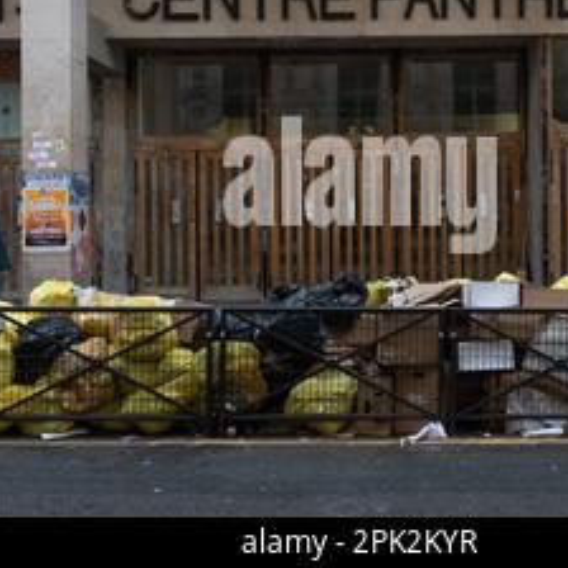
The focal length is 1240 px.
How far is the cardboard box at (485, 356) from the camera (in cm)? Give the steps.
Edges: (456, 356), (515, 355)
True size ~ 40.5 cm
Size in pixels = sqrt((515 - 456)**2 + (356 - 355)**2) = 59 px
Distance from the camera = focal length * true size / size in pixels = 1240 * 40.5 / 59 = 851.2 cm
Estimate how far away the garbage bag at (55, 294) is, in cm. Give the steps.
Edges: (27, 297), (77, 297)
True size ~ 36.8 cm
Size in pixels = 77 - 27 = 50 px
Distance from the camera = focal length * true size / size in pixels = 1240 * 36.8 / 50 = 912.6 cm
